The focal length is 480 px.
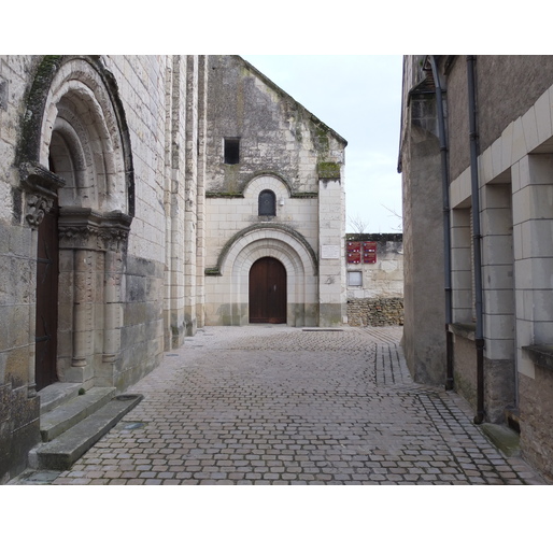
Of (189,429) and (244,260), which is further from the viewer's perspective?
(244,260)

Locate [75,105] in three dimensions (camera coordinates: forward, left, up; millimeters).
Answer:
(5022, 2148, 1825)

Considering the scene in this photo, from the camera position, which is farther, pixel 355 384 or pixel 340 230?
pixel 340 230

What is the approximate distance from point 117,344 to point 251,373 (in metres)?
2.29

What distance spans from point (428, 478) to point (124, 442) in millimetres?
2543

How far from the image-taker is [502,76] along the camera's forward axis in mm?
4068

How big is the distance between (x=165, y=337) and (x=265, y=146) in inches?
337

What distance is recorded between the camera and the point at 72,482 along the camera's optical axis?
337cm

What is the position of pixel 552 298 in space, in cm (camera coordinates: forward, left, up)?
(354, -203, -16)

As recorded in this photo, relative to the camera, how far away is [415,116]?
666 centimetres

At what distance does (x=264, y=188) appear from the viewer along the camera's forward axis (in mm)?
15769

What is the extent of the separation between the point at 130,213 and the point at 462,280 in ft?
14.0

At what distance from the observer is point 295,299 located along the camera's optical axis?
1558cm

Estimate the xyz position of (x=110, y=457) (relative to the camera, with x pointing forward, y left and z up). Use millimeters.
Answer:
(3830, 1341, -1461)

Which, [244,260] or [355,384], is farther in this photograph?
[244,260]

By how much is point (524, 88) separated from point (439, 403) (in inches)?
135

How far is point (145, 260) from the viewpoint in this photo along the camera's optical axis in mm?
6994

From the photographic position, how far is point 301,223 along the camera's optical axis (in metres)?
15.7

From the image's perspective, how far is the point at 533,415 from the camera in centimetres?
358

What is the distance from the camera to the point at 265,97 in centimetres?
1607

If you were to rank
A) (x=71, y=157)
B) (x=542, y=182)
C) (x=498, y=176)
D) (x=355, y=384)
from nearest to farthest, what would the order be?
(x=542, y=182) < (x=498, y=176) < (x=71, y=157) < (x=355, y=384)

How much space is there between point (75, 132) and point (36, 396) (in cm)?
293

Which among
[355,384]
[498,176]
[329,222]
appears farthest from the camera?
[329,222]
